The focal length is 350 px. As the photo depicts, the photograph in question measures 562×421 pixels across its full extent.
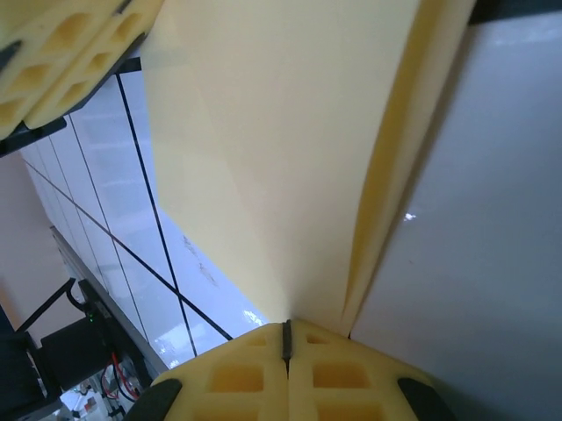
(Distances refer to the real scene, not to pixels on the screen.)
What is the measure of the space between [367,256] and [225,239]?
53 millimetres

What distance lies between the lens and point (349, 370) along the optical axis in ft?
0.232

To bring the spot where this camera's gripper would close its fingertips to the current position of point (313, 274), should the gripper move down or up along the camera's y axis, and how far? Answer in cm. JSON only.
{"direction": "up", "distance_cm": 2.1}

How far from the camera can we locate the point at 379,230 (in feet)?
0.199

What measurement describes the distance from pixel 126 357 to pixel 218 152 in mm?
340

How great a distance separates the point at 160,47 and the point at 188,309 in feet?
0.371

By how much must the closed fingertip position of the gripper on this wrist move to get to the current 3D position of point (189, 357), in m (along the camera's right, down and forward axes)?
(-0.054, 0.046, 0.102)

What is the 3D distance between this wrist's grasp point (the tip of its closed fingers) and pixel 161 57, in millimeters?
85

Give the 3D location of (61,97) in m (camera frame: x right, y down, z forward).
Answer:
(-0.054, -0.028, 0.084)

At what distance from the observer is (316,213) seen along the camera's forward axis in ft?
0.233

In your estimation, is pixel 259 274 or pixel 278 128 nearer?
pixel 278 128

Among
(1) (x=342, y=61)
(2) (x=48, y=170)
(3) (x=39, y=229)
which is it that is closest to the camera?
(1) (x=342, y=61)

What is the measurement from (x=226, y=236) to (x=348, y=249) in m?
0.047

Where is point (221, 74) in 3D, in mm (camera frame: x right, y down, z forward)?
(-13, -31, 78)

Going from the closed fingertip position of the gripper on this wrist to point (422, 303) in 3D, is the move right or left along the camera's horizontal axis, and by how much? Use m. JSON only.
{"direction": "right", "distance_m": 0.022}

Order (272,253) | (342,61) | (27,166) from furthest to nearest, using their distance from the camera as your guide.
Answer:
(27,166) > (272,253) > (342,61)

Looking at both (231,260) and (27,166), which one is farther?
(27,166)

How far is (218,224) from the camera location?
10.7cm

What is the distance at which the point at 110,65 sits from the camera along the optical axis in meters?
0.091

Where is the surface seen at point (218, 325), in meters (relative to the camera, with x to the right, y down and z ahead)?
(-0.025, 0.045, 0.139)

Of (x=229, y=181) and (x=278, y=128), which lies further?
(x=229, y=181)

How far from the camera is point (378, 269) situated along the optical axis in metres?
0.064

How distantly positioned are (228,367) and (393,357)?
3.3 cm

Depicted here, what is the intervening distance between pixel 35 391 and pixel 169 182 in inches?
12.99

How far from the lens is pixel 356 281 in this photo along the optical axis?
0.228ft

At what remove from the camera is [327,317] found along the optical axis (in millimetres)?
81

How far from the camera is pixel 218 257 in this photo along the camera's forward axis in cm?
11.5
